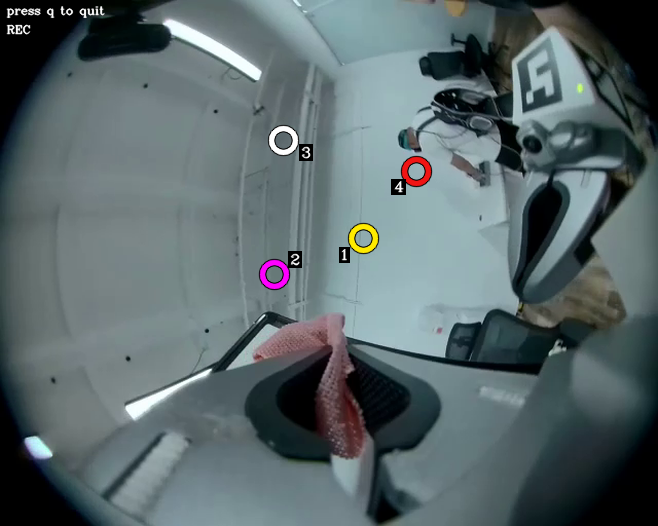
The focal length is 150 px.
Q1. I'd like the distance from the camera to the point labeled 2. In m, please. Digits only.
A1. 2.17

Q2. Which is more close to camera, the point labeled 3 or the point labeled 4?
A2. point labeled 4

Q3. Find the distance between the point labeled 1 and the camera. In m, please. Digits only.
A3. 1.82

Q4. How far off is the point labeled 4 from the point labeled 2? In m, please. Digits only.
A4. 2.24

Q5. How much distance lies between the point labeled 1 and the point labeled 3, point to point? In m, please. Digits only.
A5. 1.97

